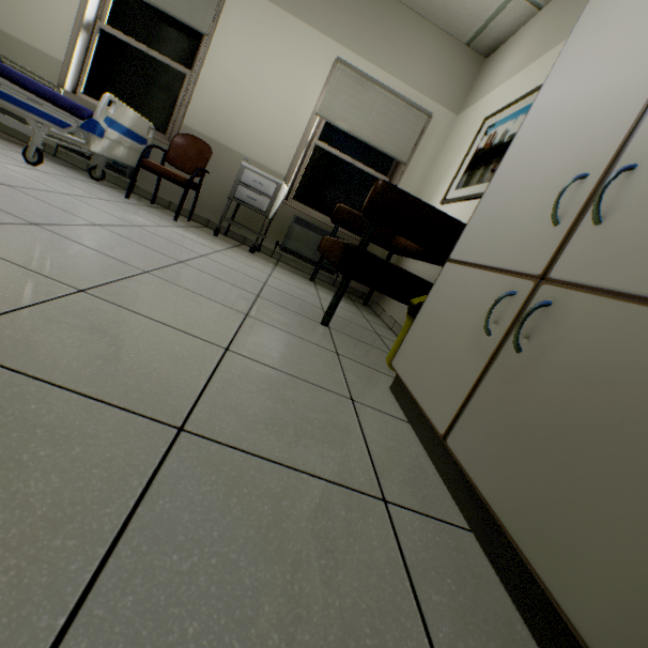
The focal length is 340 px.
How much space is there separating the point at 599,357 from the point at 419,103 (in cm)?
454

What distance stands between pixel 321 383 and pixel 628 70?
132 centimetres

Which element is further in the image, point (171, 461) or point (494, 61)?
point (494, 61)

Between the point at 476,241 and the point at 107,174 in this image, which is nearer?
the point at 476,241

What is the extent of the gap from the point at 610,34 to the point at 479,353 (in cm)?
109

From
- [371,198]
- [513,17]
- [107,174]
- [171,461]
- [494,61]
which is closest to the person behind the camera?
[171,461]

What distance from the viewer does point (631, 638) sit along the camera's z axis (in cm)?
48

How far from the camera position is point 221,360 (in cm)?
111

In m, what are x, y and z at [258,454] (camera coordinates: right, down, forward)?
(-0.15, 0.29, 0.77)

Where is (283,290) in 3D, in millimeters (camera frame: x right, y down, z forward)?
(-325, -273, 2754)

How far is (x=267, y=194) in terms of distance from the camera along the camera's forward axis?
12.3 feet

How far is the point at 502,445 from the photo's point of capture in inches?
32.2

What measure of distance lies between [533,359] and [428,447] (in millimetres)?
489

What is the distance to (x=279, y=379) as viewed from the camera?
3.89ft

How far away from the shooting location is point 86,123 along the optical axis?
8.84 ft

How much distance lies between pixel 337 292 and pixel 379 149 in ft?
9.62

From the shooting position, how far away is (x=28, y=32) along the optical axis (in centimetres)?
371

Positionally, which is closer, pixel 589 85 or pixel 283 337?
pixel 589 85

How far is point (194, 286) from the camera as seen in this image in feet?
5.72

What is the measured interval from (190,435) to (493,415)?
73cm

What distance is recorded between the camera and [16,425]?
0.57 metres

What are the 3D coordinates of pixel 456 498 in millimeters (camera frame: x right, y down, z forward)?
(363, 482, 952)

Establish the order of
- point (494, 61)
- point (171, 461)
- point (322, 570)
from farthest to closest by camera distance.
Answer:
point (494, 61)
point (171, 461)
point (322, 570)
